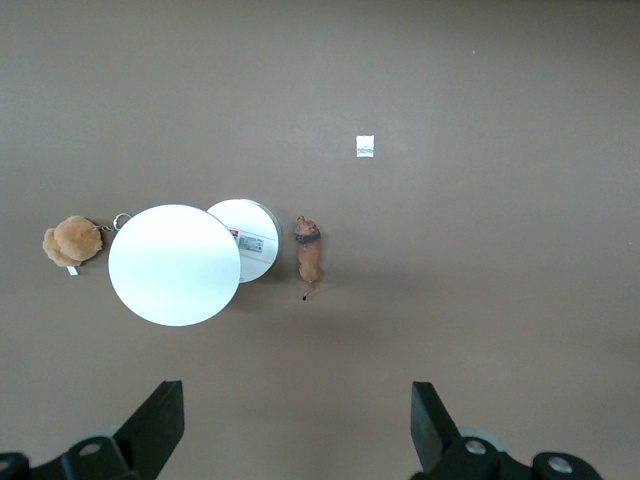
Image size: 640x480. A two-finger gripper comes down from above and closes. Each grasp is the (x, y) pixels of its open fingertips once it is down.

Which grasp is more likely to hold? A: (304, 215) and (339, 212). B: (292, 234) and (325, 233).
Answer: B

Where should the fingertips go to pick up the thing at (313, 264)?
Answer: [[294, 247], [325, 244]]

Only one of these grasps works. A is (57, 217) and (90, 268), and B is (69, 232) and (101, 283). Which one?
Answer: A

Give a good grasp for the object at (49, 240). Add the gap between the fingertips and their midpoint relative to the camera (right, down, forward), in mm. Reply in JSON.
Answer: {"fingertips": [[63, 218], [90, 266]], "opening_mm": 81, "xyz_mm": [-364, -3, 568]}

